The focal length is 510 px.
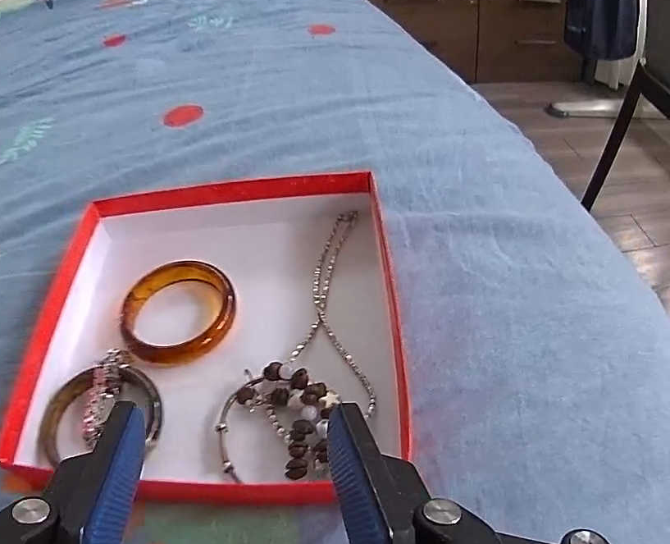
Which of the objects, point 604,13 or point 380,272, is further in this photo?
point 604,13

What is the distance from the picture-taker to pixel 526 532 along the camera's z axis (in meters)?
0.20

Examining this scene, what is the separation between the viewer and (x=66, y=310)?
28.7cm

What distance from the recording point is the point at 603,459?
0.22 metres

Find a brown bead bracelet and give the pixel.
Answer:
(297, 423)

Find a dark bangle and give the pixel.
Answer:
(59, 413)

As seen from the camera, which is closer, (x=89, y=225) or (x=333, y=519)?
(x=333, y=519)

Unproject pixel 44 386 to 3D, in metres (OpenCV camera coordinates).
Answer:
(-0.167, 0.067, 0.254)

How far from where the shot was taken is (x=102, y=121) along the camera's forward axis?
20.22 inches

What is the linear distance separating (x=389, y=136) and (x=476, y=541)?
400 millimetres

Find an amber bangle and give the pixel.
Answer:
[179, 310]

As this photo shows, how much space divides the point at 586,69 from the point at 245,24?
144.7 centimetres

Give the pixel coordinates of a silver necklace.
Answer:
[325,284]

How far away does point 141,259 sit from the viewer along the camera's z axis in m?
0.34

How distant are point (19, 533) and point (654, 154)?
1.73 m

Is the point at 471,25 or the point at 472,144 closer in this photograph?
the point at 472,144

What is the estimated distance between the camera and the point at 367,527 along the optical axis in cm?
8.2

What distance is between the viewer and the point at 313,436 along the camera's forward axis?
9.27 inches

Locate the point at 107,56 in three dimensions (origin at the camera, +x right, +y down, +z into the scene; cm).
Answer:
(-34.1, -34.4, 68.3)

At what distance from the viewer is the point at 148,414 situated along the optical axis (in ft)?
0.82

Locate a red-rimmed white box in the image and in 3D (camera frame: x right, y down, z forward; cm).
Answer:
(52,317), at (-17.0, 2.7, 27.3)

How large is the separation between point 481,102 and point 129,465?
540 millimetres
